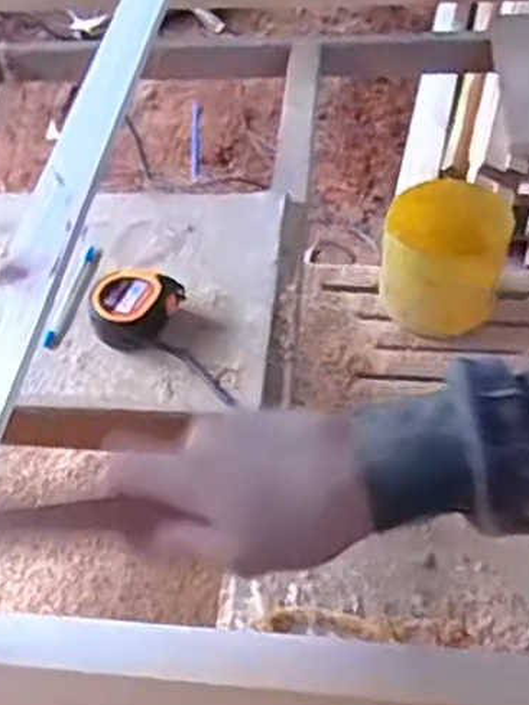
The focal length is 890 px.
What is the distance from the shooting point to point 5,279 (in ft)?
2.08

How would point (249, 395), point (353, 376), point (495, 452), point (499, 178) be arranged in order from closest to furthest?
point (495, 452)
point (249, 395)
point (353, 376)
point (499, 178)

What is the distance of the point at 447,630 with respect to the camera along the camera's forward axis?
635mm

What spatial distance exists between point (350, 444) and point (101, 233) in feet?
1.98

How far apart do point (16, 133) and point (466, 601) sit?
6.889 feet

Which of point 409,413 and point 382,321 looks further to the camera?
point 382,321

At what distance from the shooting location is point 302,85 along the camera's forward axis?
42.62 inches

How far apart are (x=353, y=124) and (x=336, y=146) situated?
0.10m

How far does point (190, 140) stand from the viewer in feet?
7.88

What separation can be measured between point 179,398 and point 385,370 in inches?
20.85

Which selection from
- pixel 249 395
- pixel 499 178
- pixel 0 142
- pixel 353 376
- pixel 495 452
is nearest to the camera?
pixel 495 452

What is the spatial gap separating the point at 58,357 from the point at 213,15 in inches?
24.07

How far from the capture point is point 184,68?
1.26m

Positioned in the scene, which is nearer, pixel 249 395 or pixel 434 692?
pixel 434 692

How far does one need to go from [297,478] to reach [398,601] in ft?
0.98

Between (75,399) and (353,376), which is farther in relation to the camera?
(353,376)

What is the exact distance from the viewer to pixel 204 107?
2446 millimetres

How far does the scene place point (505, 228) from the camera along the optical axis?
122.4cm

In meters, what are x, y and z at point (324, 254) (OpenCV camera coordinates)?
(0.145, -0.236, 2.169)

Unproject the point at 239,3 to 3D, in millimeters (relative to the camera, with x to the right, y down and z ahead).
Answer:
(-35, -475, 1217)

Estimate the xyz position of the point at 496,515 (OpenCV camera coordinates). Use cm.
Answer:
(9.9, 6.9, 38.2)

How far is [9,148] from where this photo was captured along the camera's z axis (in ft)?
7.84

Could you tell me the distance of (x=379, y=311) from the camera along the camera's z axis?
131.3 cm
